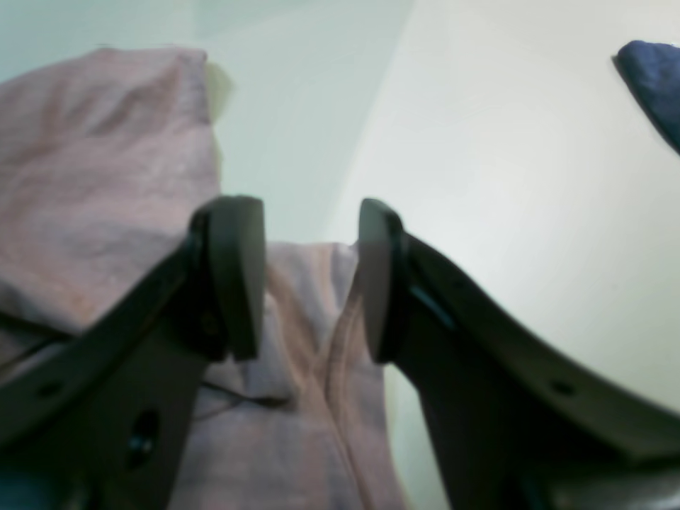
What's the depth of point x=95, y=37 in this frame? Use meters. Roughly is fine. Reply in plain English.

The camera sees point x=95, y=37 at a depth of 0.22 m.

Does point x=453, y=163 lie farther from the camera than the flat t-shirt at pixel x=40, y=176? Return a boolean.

True

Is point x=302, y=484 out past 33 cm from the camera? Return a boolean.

False

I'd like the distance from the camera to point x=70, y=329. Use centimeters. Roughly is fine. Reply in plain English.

Measured from the camera, point x=70, y=329 is 16 cm away.

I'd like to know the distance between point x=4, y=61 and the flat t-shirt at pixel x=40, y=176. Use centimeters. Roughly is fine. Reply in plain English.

The direct distance between point x=4, y=61 and the flat t-shirt at pixel x=40, y=176 works out to 8 cm.

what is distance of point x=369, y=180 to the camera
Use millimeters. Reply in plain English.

The camera is separated from point x=369, y=180 by 230 mm.

